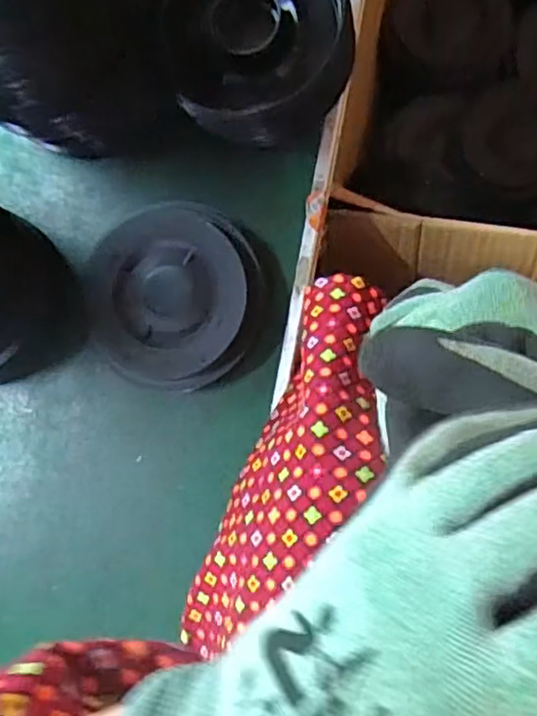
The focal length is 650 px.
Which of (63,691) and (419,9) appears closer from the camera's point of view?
(63,691)

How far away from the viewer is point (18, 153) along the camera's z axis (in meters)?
0.497

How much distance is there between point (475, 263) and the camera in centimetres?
47.1

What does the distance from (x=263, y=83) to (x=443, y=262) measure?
17.4 cm

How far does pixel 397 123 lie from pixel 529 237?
297 millimetres

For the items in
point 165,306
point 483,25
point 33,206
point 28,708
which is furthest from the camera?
point 483,25

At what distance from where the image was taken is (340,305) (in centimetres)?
36.6

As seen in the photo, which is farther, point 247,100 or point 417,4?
point 417,4

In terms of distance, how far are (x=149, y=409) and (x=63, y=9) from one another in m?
0.250

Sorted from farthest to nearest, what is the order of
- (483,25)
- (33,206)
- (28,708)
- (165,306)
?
1. (483,25)
2. (33,206)
3. (165,306)
4. (28,708)

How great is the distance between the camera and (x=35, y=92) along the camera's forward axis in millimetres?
443

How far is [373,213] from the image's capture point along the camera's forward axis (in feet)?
1.529

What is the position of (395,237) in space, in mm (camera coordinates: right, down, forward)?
(92, -86, 472)

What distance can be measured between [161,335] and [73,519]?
14.6 cm

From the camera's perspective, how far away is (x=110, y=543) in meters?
0.454

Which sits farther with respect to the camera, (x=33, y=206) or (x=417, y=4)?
(x=417, y=4)

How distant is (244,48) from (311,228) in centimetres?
11.4

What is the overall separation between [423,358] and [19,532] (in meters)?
0.374

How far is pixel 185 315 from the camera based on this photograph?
17.20 inches

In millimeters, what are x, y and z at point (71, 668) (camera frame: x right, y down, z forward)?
(-63, 100, 208)

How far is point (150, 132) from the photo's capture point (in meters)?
0.471

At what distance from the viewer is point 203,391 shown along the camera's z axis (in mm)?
450

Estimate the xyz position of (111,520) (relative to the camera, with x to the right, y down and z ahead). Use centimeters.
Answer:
(-10.8, 11.3, 45.5)
